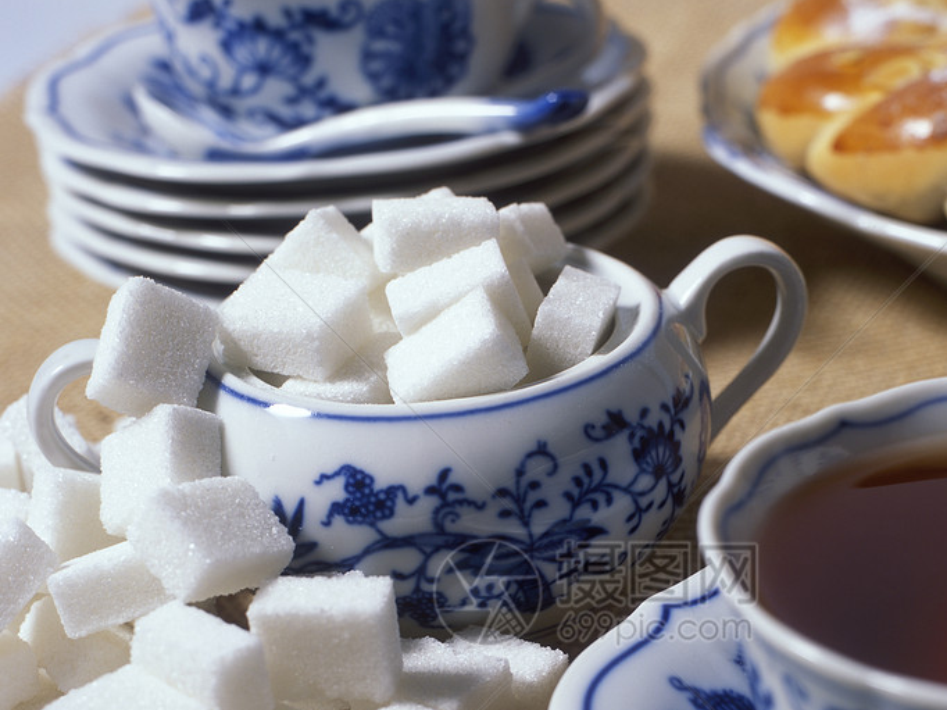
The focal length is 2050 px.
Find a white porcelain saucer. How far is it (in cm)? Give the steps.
Location: (129, 150)
Endpoints: (25, 117), (638, 84)
Apparent size = √((638 − 25)² + (117 − 84)²) = 614 px
True size ≈ 13.6 cm
Depth = focal length × true size ÷ apparent size = 2050 × 13.6 ÷ 614 = 45.4 cm
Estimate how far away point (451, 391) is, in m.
0.330
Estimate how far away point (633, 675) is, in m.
0.302
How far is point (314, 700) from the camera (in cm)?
32.4
